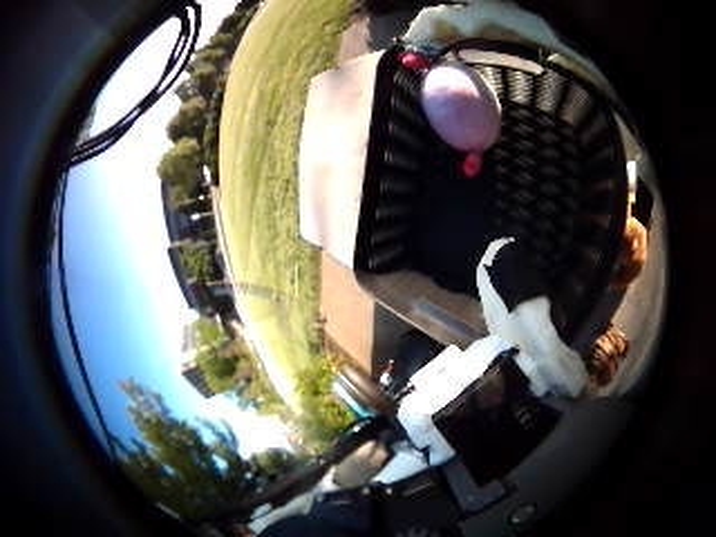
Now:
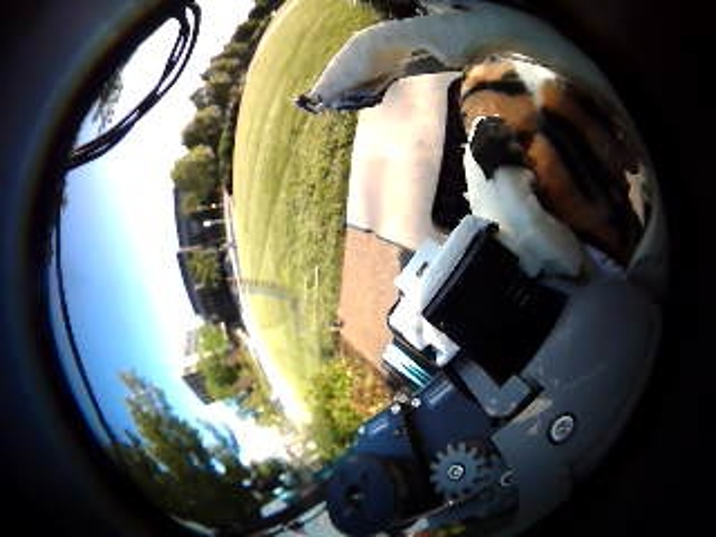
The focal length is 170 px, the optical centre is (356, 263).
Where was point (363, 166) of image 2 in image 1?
[310, 174]
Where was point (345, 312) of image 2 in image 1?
[326, 309]
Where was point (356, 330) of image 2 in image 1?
[338, 327]
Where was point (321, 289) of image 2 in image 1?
[302, 287]
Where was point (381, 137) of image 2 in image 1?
[324, 137]
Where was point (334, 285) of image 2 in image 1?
[314, 284]
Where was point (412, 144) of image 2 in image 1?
[355, 145]
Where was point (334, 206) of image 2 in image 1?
hidden
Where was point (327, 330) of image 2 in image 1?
[312, 325]
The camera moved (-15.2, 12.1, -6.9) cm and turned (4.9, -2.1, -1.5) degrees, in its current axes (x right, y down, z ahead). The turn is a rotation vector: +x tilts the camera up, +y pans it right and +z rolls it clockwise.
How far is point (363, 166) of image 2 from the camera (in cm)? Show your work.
Same point in image 1: (310, 174)
Lens distortion: too large to triangulate
Estimated depth ≈ 59.1 cm
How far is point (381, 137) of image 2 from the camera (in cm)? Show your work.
Same point in image 1: (324, 137)
Lens distortion: too large to triangulate
Estimated depth ≈ 50.0 cm
